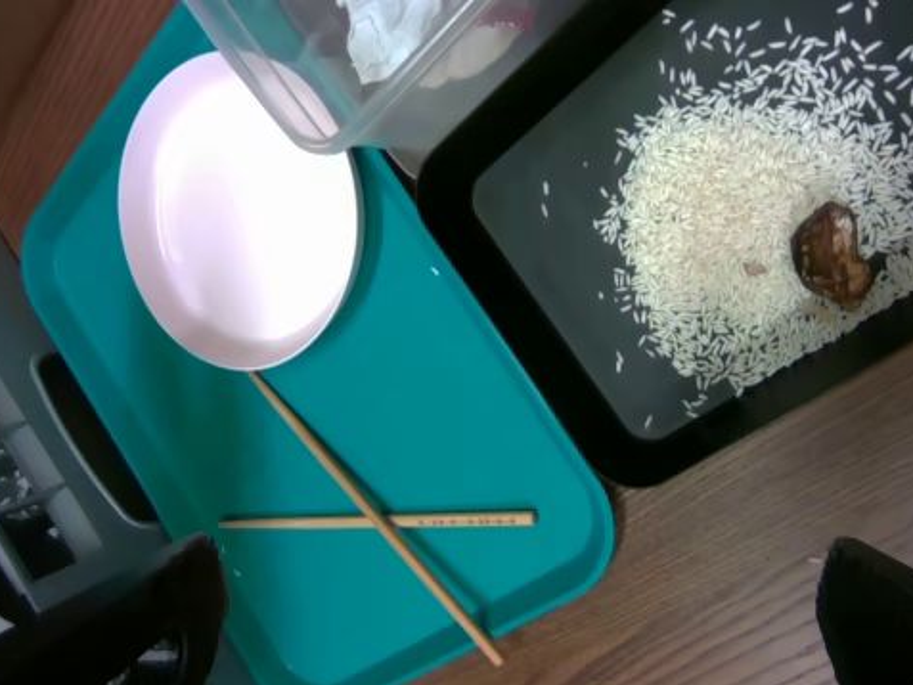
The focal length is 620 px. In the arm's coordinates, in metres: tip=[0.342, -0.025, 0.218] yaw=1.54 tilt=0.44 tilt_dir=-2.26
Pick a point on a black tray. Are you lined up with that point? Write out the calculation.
Black tray: at (636, 460)
Going straight down, the gripper lands at: (682, 343)
Offset right in the picture: about -0.019 m
Offset up in the picture: about -0.060 m
Picture right, in the arm's axes = (cos(yaw), sin(yaw)) = (cos(1.54), sin(1.54)) = (0.031, 1.000)
Picture up, in the arm's axes = (-sin(yaw), cos(yaw)) = (-1.000, 0.031)
Move = offset right * picture right + offset up * picture up = -0.019 * (0.031, 1.000) + (-0.060) * (-1.000, 0.031) = (0.059, -0.021) m
New position = tip + move = (0.342, -0.025) + (0.059, -0.021) = (0.401, -0.046) m
Distance to move = sqrt(0.059^2 + (-0.021)^2) = 0.063 m
Lined up (within 0.02 m)? 0.063 >= 0.02, so no
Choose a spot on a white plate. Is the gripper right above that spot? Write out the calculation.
White plate: at (242, 228)
Going straight down, the gripper lands at: (682, 343)
Offset right in the picture: about -0.271 m
Offset up in the picture: about 0.055 m
Picture right, in the arm's axes = (cos(yaw), sin(yaw)) = (cos(1.54), sin(1.54)) = (0.031, 1.000)
Picture up, in the arm's axes = (-sin(yaw), cos(yaw)) = (-1.000, 0.031)
Move = offset right * picture right + offset up * picture up = -0.271 * (0.031, 1.000) + 0.055 * (-1.000, 0.031) = (-0.063, -0.269) m
New position = tip + move = (0.342, -0.025) + (-0.063, -0.269) = (0.279, -0.294) m
Distance to move = sqrt((-0.063)^2 + (-0.269)^2) = 0.276 m
Lined up (within 0.02 m)? 0.276 >= 0.02, so no
